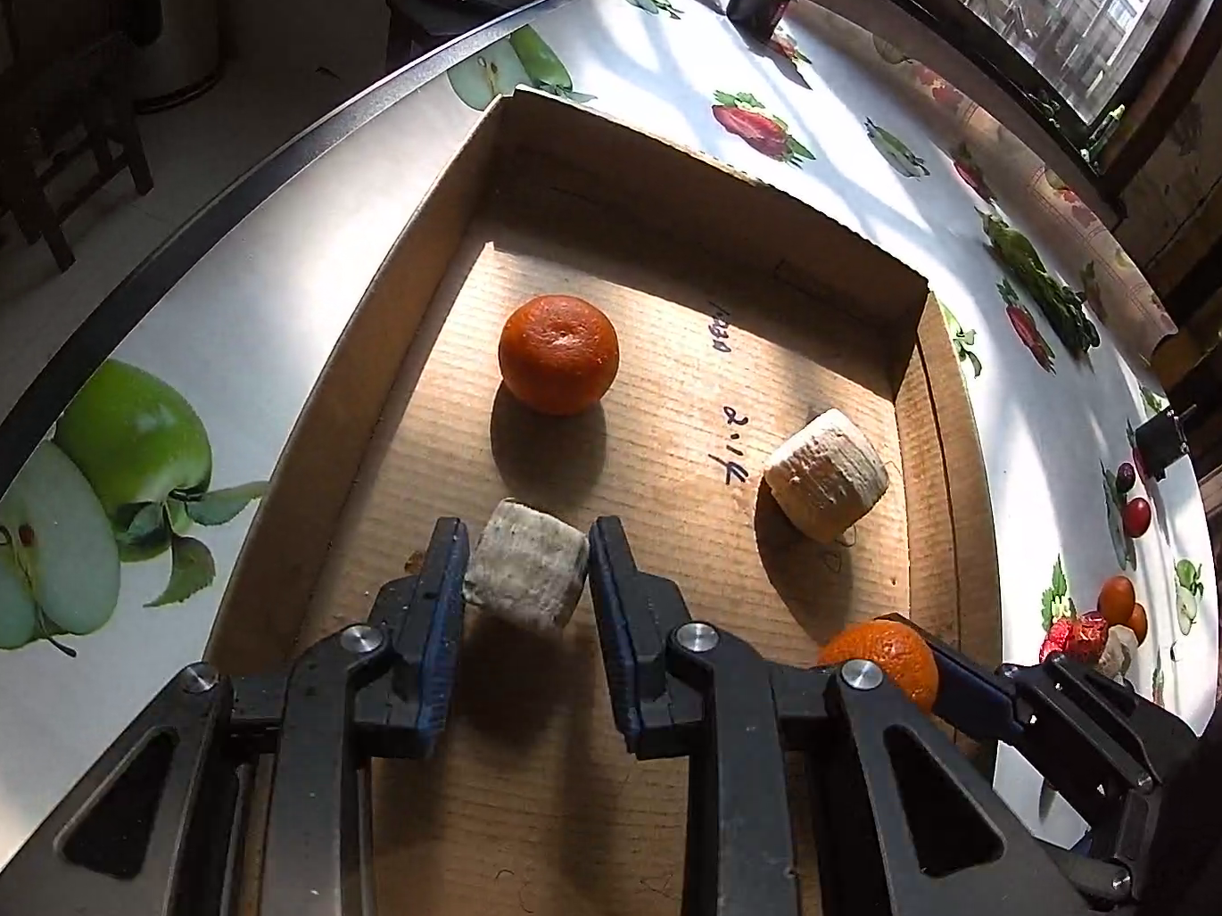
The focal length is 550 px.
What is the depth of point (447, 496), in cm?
13.8
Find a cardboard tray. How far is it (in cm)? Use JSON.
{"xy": [533, 833], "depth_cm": 9.9}
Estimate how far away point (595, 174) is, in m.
0.205
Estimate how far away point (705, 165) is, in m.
0.187
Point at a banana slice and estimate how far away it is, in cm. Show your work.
Position in the image: (529, 559)
Edge pixels: (476, 546), (582, 589)
Size in pixels = √((582 − 476)² + (589 − 546)²) = 114 px
True size ≈ 2.4 cm
Depth = focal length × true size / size in pixels = 550 × 2.4 / 114 = 11.6 cm
